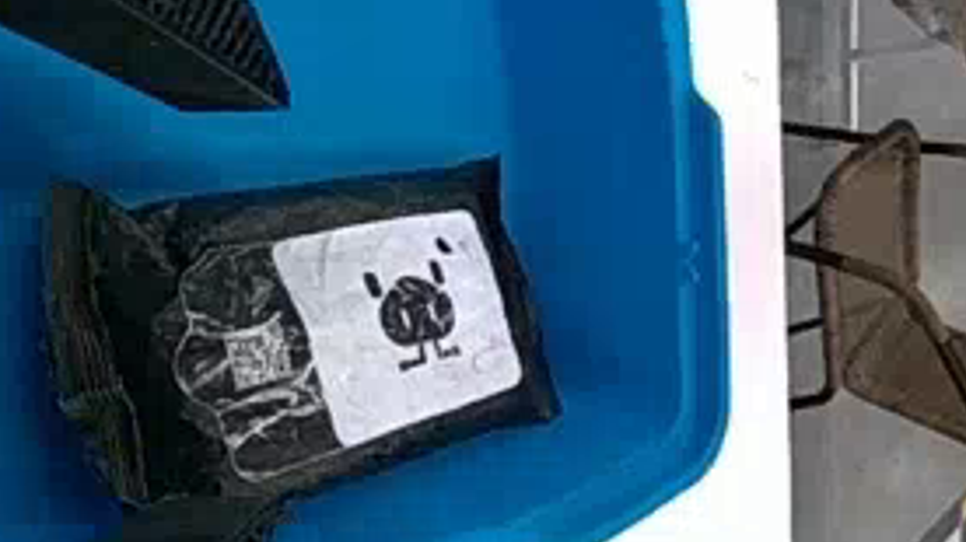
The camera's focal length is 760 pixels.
How much jaw opening does the black packet require, in mm? Digits only.
76

Tell me the distance from the viewpoint to the black packet. In mm, please. Digits only.
187

Report the longest visible dimension of the black packet. In mm, please. Digits only.
130

